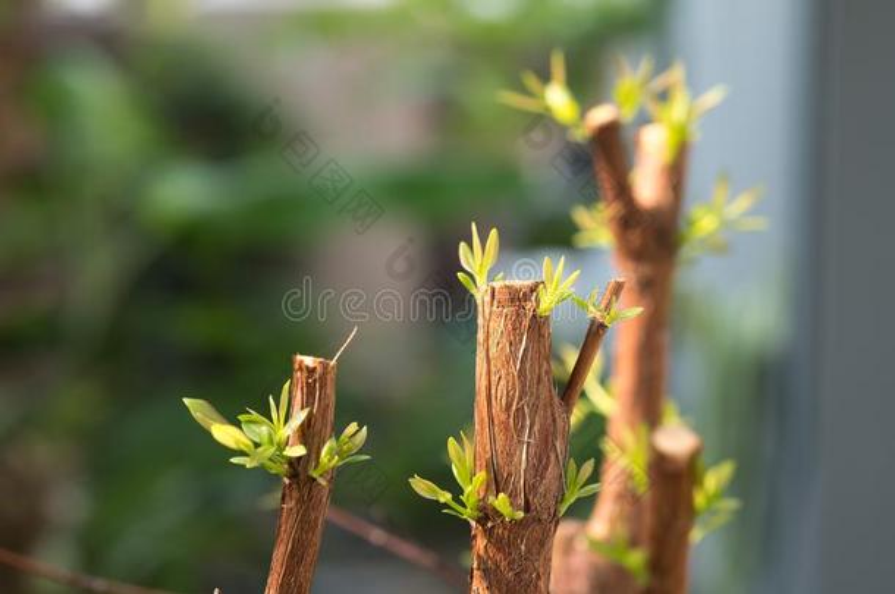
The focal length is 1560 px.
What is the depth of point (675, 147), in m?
0.654
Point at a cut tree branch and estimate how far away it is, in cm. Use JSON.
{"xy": [590, 345], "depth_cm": 50.3}
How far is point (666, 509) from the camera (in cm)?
62.6
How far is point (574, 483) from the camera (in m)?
0.513
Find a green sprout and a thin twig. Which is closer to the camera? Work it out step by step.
Green sprout: pixel (254, 433), depth ≈ 48.3 cm
Thin twig: pixel (398, 546), depth ≈ 65.2 cm
Compare the depths: 48.3 < 65.2
Closer: green sprout
